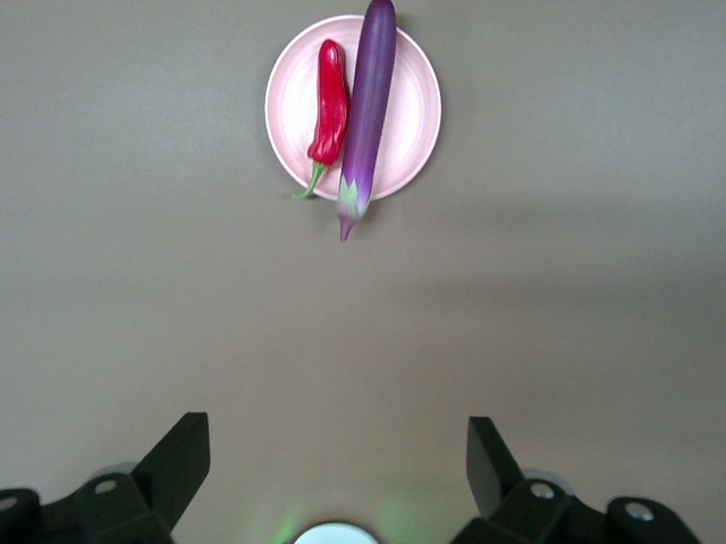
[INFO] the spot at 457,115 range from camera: 0.52 metres
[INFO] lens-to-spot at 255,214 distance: 0.55 metres
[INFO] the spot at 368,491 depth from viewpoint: 0.66 metres
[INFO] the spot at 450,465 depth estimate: 0.64 metres
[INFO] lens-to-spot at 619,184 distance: 0.53 metres
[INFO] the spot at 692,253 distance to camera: 0.55 metres
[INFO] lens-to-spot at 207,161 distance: 0.54 metres
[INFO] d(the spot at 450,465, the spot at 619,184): 0.45 metres
